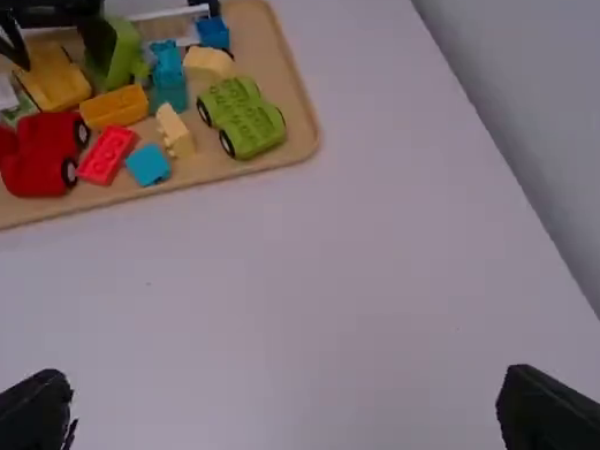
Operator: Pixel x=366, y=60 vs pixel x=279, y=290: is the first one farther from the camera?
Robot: Yes
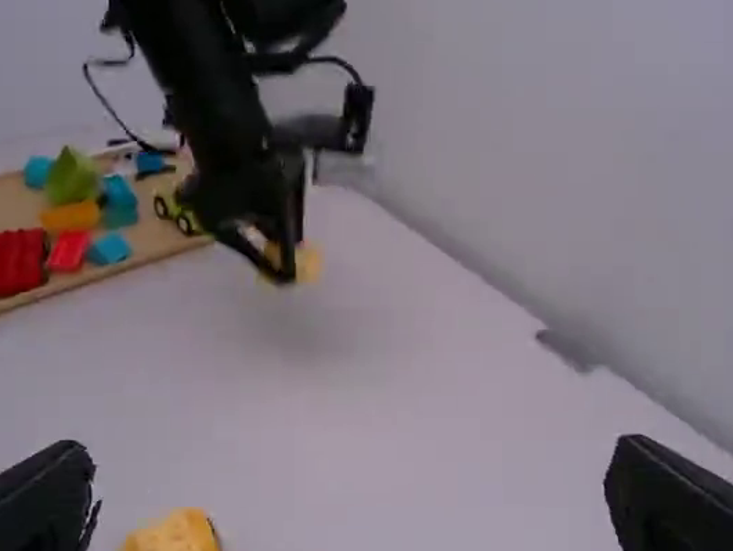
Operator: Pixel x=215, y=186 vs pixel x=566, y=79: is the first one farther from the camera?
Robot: No
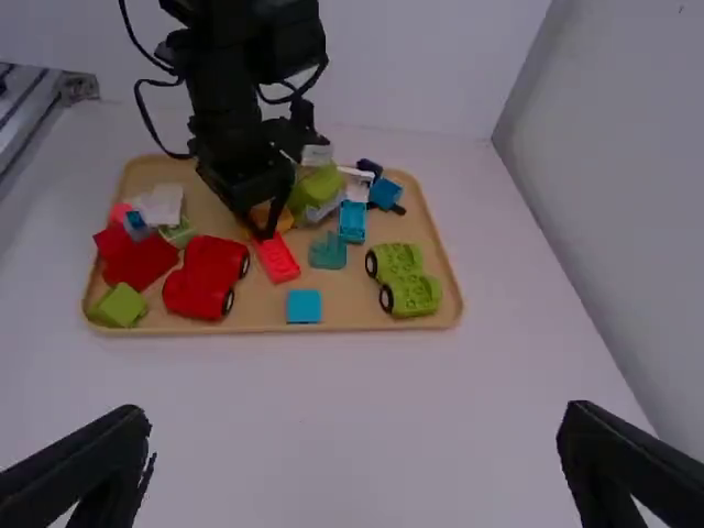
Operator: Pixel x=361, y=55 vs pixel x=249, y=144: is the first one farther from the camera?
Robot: Yes
